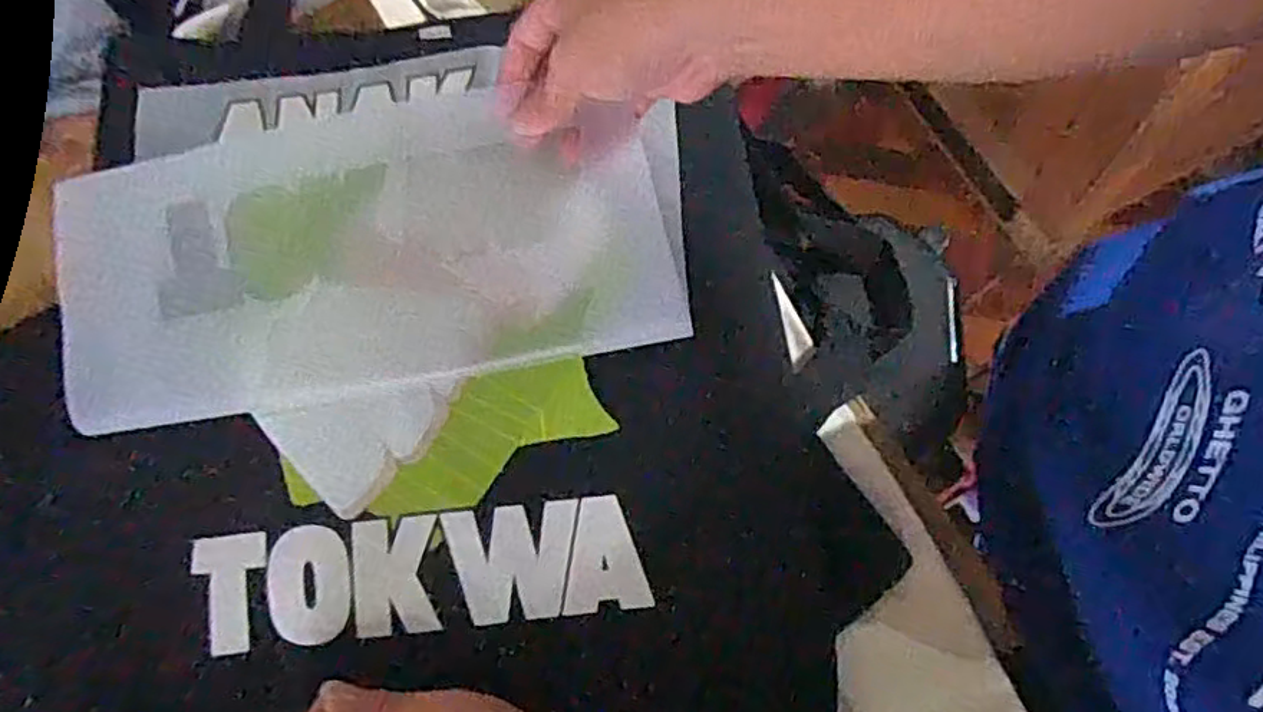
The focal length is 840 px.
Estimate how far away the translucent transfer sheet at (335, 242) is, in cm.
45.6
